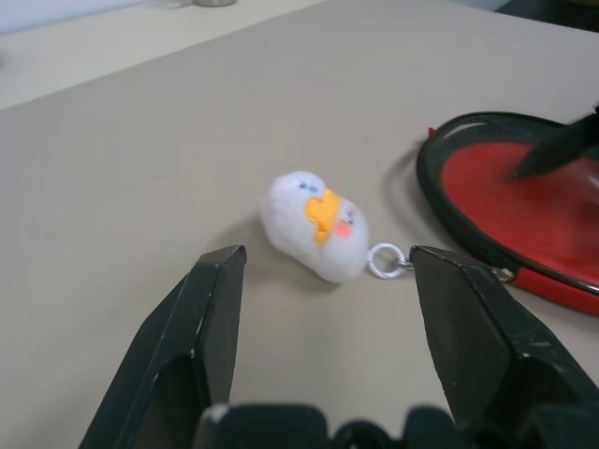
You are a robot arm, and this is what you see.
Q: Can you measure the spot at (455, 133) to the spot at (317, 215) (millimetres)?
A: 170
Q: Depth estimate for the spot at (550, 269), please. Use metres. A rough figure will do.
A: 0.19
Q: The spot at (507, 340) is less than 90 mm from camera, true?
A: Yep
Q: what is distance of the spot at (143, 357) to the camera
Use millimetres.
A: 61
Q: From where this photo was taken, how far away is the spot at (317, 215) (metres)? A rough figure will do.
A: 0.18
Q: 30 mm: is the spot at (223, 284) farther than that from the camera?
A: Yep
